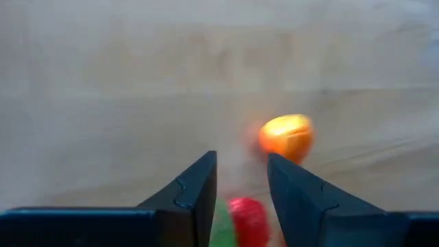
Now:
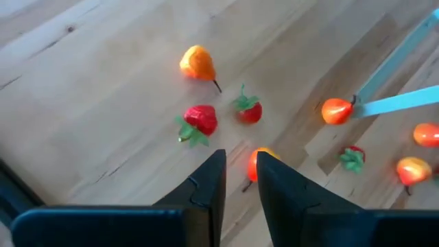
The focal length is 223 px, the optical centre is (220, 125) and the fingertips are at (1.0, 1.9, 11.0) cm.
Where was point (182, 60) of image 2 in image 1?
[268, 125]
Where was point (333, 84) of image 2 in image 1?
out of view
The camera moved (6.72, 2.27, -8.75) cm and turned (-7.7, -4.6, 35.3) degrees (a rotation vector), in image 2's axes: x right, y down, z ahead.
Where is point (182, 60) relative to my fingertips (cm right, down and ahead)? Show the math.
In image 1: (268, 125)
Lens distortion: small
With the camera's turn undone = (268, 125) rotated by (7.7, 4.6, -35.3) degrees = (269, 62)
Parallax in x = 269 - 182 = 87 px
Pixels from centre = 269 - 220 = 49 px
Depth = (focal length × move right - pixels from centre × move ahead) / parallax = (223 × 6.72 - 49 × (-8.75)) / 87 = (1498.56 - (-428.75)) / 87 = 1927.31 / 87 = 22.2 cm
Right of the camera = (x - centre x) × depth / focal length = (182 - 220) × 22.2 / 223 = -3.8 cm
Down from the camera = (y - centre y) × depth / focal length = (60 - 125) × 22.2 / 223 = -6.5 cm
From the fingertips = (right, down, depth) - fingertips = (-3.8, -6.5, 22.2) - (1.0, 1.9, 11.0) = (-4.8, -8.4, 11.2) cm
Between the fingers? no
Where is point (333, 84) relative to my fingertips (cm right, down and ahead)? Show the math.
In image 1: out of view, so can't triangulate
Depth by eye ≈ 27.3 cm
Right of the camera = (x - centre x) × depth / focal length = (333 - 220) × 27.3 / 223 = 13.8 cm
Down from the camera = (y - centre y) × depth / focal length = (84 - 125) × 27.3 / 223 = -5.0 cm
From the fingertips = (right, down, depth) - fingertips = (13.8, -5.0, 27.3) - (1.0, 1.9, 11.0) = (12.8, -6.9, 16.3) cm
Between the fingers? no
